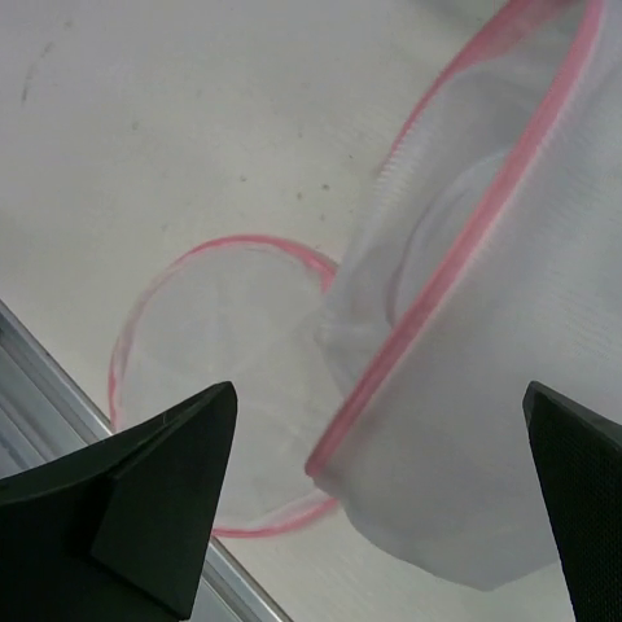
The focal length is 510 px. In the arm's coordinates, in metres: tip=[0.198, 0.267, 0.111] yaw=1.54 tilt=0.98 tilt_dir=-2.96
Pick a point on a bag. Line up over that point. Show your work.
Bag: at (608, 297)
Going straight down, the gripper lands at: (441, 371)
Error right in the image ≈ 0.075 m
Error up in the image ≈ 0.032 m
Image right, in the arm's axes = (cos(yaw), sin(yaw)) = (cos(1.54), sin(1.54)) = (0.031, 1.000)
Image up, in the arm's axes = (-sin(yaw), cos(yaw)) = (-1.000, 0.031)
Move = error right × image right + error up × image up = 0.075 × (0.031, 1.000) + 0.032 × (-1.000, 0.031) = (-0.030, 0.076) m
New position = tip + move = (0.198, 0.267) + (-0.030, 0.076) = (0.168, 0.343) m
Length of the move = √((-0.030)² + 0.076²) = 0.082 m
Lined up already (within 0.02 m)? 0.082 ≥ 0.02, so no
